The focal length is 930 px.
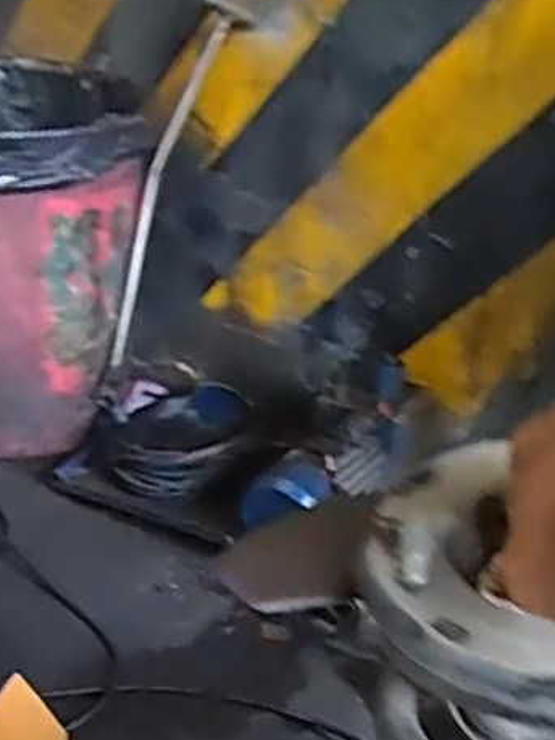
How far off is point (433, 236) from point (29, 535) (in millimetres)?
767

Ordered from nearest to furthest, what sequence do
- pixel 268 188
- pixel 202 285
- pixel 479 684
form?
pixel 479 684 < pixel 268 188 < pixel 202 285

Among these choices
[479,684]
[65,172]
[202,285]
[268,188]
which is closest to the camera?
[479,684]

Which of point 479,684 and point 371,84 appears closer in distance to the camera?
point 479,684

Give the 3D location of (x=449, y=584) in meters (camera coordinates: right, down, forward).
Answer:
(0.057, 0.071, 0.305)

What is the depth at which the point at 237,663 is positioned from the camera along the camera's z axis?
3.967 ft

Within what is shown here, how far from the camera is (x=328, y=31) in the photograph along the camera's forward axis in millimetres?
1439

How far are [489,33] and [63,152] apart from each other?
1.881 ft

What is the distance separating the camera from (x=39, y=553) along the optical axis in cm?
142.2

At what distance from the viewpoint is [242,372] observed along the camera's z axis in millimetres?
1530

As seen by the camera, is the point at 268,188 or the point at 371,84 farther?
the point at 268,188

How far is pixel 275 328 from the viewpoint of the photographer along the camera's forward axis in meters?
1.623

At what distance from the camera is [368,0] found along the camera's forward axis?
1.380 meters

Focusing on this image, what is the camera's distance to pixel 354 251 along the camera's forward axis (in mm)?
1528

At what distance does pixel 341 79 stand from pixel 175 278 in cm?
49.2

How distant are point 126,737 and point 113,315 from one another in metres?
0.700

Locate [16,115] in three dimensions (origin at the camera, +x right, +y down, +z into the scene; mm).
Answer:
(-451, -418, 1719)

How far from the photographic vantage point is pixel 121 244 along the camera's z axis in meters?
1.504

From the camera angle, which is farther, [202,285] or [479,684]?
[202,285]

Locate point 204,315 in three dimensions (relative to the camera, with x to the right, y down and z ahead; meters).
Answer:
(-0.139, -0.088, 1.795)

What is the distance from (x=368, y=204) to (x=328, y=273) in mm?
132

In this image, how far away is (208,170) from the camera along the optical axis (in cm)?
164.0

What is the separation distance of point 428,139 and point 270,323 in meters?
0.387
